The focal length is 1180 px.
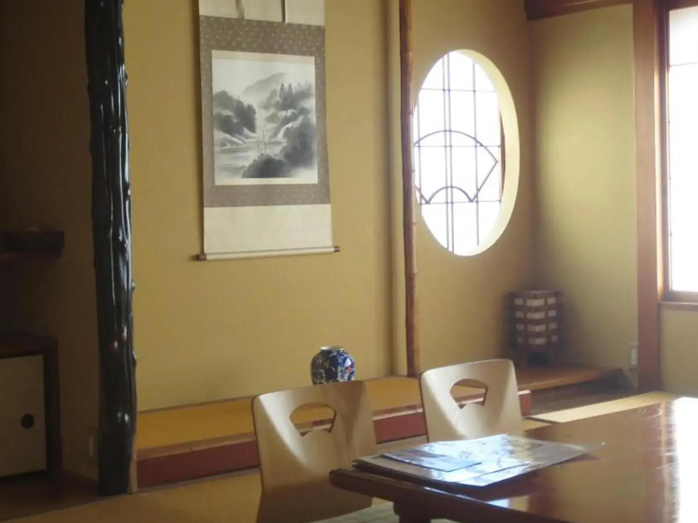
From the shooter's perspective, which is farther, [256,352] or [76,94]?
[256,352]

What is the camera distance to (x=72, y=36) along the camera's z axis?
4697 millimetres

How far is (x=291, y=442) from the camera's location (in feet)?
11.9

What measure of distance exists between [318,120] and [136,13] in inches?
45.9

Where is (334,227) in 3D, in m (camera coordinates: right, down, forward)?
(-0.08, -0.18, 6.33)

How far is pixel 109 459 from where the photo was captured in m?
4.56

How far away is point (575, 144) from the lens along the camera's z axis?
280 inches

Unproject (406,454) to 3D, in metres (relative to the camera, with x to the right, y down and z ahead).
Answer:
(0.15, 0.50, 3.07)

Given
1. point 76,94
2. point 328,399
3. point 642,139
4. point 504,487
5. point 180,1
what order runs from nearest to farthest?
point 504,487 < point 328,399 < point 76,94 < point 180,1 < point 642,139

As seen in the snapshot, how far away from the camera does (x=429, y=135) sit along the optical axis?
7028mm

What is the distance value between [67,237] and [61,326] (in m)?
0.38

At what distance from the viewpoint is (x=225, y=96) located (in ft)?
19.0

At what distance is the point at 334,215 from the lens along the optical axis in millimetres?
6338

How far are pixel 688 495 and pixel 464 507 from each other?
0.49m

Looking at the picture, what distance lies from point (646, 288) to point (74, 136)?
11.4 ft

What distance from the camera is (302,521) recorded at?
3.69 m

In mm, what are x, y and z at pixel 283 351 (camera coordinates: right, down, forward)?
(-338, 467, 6107)

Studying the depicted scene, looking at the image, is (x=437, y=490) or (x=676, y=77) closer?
(x=437, y=490)

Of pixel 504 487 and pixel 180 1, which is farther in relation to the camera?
pixel 180 1

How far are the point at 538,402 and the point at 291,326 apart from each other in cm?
144

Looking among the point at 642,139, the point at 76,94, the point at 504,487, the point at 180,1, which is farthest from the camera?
the point at 642,139

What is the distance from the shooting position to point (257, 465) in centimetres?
511

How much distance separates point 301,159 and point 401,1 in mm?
1136
